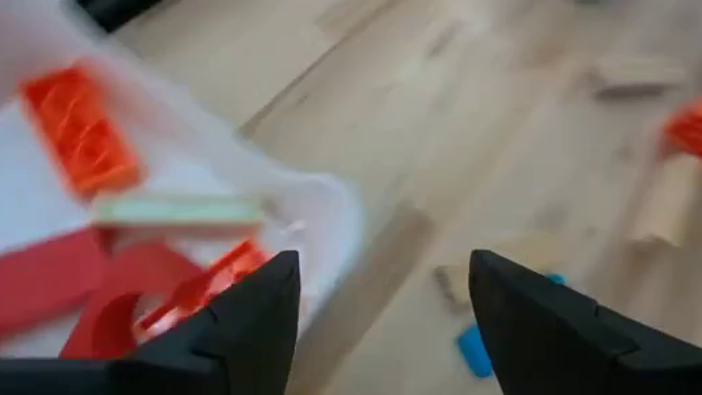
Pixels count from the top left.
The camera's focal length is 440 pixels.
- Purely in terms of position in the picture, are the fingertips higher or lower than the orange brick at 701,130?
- lower
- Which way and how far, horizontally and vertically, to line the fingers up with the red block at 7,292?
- left by 148 millimetres, down by 42 millimetres
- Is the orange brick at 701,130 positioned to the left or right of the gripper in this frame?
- right
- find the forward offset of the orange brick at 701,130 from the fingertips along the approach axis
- 224 millimetres
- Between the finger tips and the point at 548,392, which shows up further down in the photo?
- the point at 548,392
